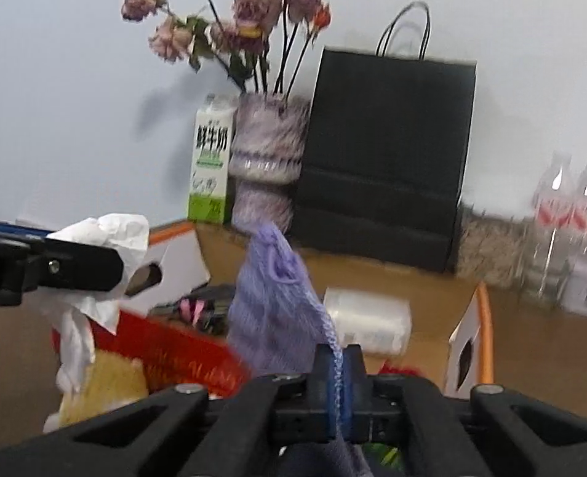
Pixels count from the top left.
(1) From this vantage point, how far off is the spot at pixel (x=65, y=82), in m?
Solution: 1.090
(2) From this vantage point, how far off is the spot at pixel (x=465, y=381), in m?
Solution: 0.305
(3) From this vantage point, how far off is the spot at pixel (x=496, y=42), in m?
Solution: 0.671
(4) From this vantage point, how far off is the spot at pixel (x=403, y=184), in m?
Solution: 0.674
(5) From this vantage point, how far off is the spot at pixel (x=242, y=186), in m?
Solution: 0.798
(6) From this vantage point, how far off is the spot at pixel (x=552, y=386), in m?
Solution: 0.376
